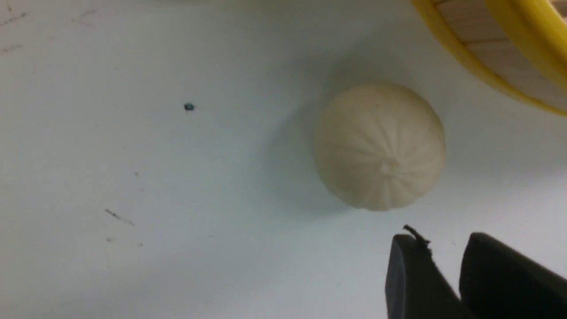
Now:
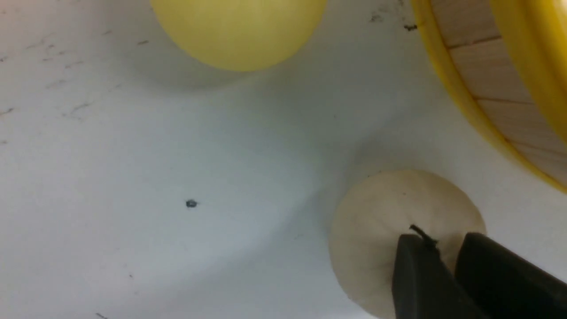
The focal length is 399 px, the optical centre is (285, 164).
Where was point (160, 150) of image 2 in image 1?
[160, 57]
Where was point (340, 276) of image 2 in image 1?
[319, 170]
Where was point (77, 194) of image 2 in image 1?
[84, 96]
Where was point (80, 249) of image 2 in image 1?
[86, 148]
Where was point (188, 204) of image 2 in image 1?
[185, 107]
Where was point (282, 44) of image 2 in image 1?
out of view
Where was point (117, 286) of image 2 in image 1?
[120, 183]
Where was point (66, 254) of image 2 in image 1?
[73, 152]
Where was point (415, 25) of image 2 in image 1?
out of view
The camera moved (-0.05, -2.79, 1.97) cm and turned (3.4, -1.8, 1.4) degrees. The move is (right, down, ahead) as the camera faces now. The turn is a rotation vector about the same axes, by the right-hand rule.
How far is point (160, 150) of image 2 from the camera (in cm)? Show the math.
Same point in image 1: (160, 57)
Lens distortion: small
Corrected for the turn = (160, 57) rotated by (-3.4, 1.8, -1.4) degrees = (173, 86)
Disparity in y = 86 - 150 = -64 px
Pixels from centre = 86 - 164 = -78 px
Depth = (focal length * move down - pixels from centre * move ahead) / disparity = (399 * (-2.79) - (-78) * 1.97) / (-64) = (-1113.21 - (-153.66)) / (-64) = -959.55 / (-64) = 15.0 cm
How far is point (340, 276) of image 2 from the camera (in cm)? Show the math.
Same point in image 1: (319, 170)
Lens distortion: small
Corrected for the turn = (319, 170) rotated by (-3.4, 1.8, -1.4) degrees = (332, 193)
Disparity in y = 193 - 276 = -83 px
Pixels from centre = 193 - 164 = 29 px
Depth = (focal length * move down - pixels from centre * move ahead) / disparity = (399 * (-2.79) - 29 * 1.97) / (-83) = (-1113.21 - 57.13) / (-83) = -1170.34 / (-83) = 14.1 cm
